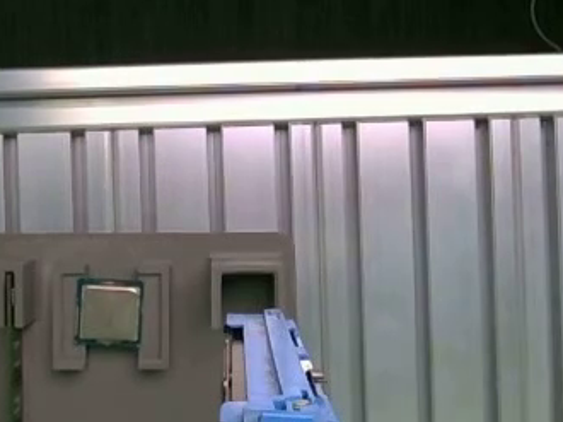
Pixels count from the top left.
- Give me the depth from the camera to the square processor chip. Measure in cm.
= 37.0
